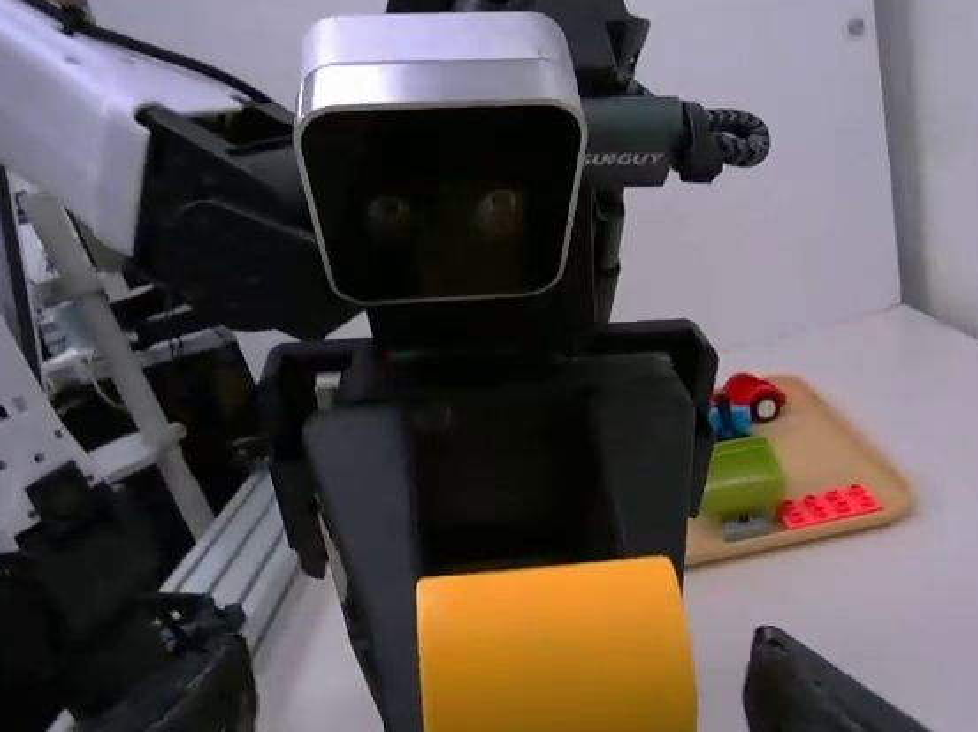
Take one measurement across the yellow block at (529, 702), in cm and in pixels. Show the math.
True size ≈ 3.1 cm
Opposite edges: (422, 710), (694, 691)
Apparent size = √((694 − 422)² + (710 − 691)²) = 273 px
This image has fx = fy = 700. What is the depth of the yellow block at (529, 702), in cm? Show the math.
Distance from the camera = focal length × true size ÷ apparent size = 700 × 3.1 ÷ 273 = 7.9 cm
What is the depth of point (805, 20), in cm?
69.9
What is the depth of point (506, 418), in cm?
14.0
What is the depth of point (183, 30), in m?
0.694
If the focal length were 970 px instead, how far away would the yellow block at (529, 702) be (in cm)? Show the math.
Distance from the camera = focal length × true size ÷ apparent size = 970 × 3.1 ÷ 273 = 11.0 cm
